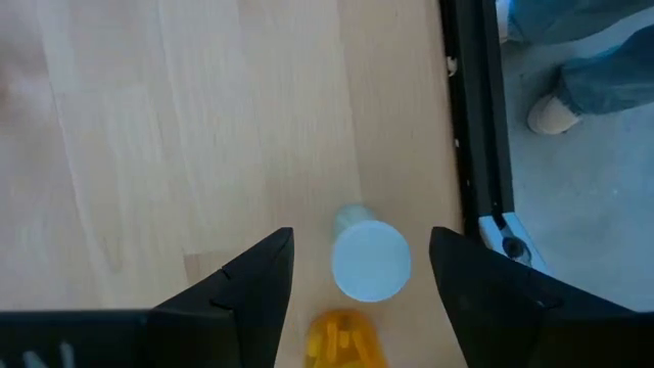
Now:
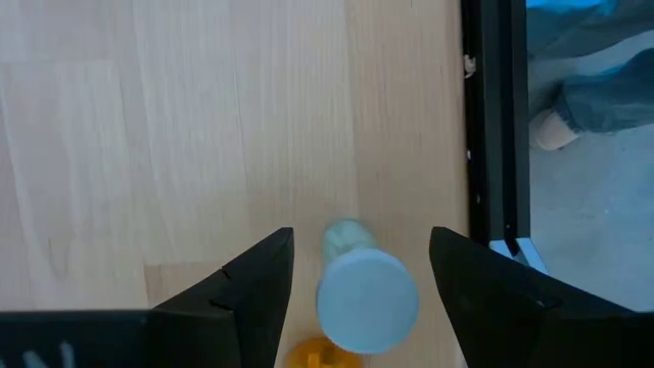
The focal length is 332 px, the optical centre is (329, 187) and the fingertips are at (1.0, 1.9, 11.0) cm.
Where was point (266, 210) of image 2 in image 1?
[283, 199]
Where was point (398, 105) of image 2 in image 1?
[391, 104]
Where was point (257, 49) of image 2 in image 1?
[268, 64]
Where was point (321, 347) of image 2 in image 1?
[338, 317]
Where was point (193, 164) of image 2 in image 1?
[219, 165]
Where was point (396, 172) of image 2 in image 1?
[393, 161]
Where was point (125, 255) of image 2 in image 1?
[167, 247]
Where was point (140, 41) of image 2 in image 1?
[168, 66]
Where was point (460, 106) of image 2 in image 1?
[445, 102]
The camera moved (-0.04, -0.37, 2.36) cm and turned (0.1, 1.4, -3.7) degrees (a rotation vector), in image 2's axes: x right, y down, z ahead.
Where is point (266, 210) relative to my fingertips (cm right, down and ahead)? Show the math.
Same point in image 1: (283, 199)
Lens distortion: small, but the point shifts too little to triangulate reliably
Estimated depth ≈ 14.3 cm
Right of the camera = (x - centre x) × depth / focal length = (266 - 329) × 14.3 / 332 = -2.7 cm
Down from the camera = (y - centre y) × depth / focal length = (210 - 187) × 14.3 / 332 = 1.0 cm
Offset = (right, down, depth) - fingertips = (-2.7, 1.0, 14.3) - (1.0, 1.9, 11.0) = (-3.7, -0.9, 3.3) cm
Between the fingers? no
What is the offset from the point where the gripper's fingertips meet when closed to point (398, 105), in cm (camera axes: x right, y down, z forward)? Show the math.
Same point in image 1: (391, 104)
Lens distortion: small
Without the rotation = (391, 104) rotated by (-0.1, -1.4, 3.7) degrees = (388, 109)
Shift in x = 388 - 398 = -10 px
Pixels from centre = 388 - 329 = 59 px
Depth = (focal length × move right - pixels from centre × move ahead) / shift = (332 × (-0.04) - 59 × 2.36) / (-10) = (-13.28 - 139.24) / (-10) = -152.52 / (-10) = 15.3 cm
Right of the camera = (x - centre x) × depth / focal length = (398 - 329) × 15.3 / 332 = 3.2 cm
Down from the camera = (y - centre y) × depth / focal length = (105 - 187) × 15.3 / 332 = -3.8 cm
Offset = (right, down, depth) - fingertips = (3.2, -3.8, 15.3) - (1.0, 1.9, 11.0) = (2.2, -5.7, 4.3) cm
Between the fingers? no
